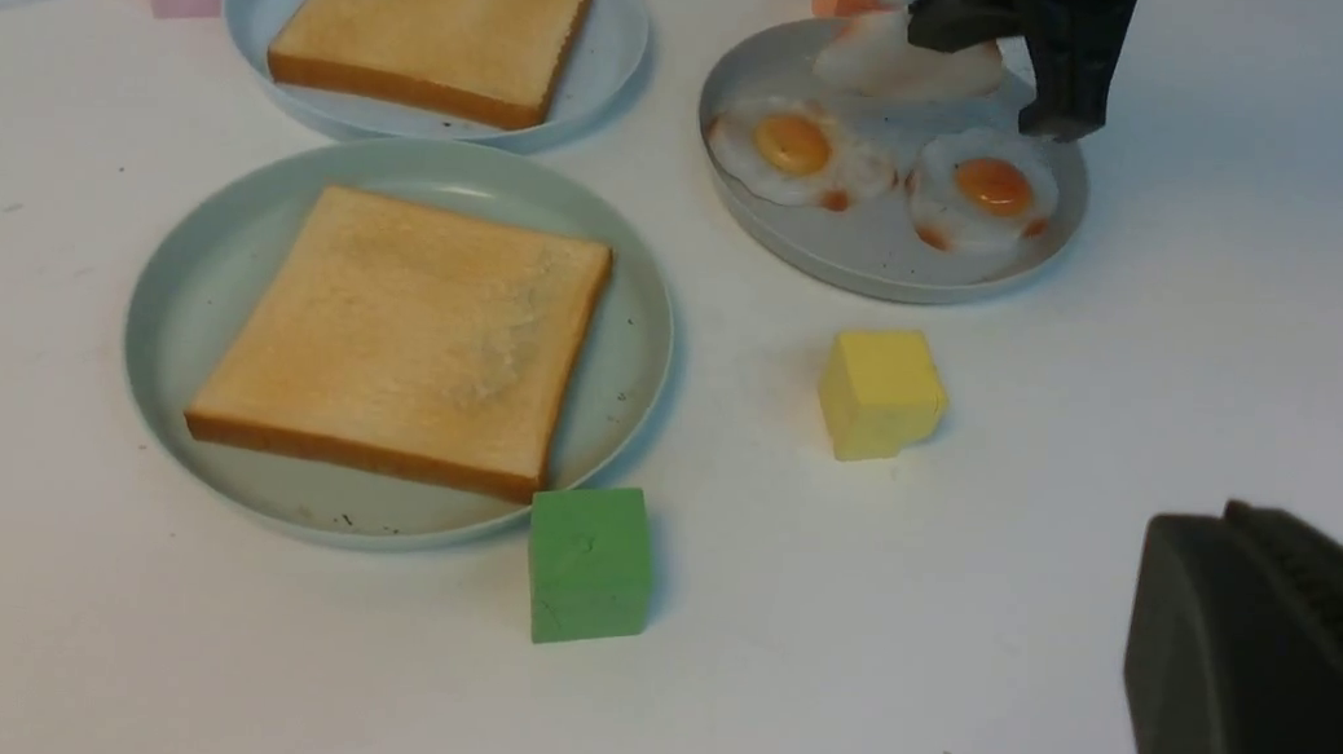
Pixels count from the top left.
Operator: Let's figure out how wide the toast @ 392,373 is.
Robot: 10.8 centimeters
Operator: What's the spatial distance between the grey plate @ 335,505 and the toast @ 392,373?
Robot: 4.6 centimeters
Operator: what depth is the grey plate @ 335,505 at
Robot: 37.8 centimeters
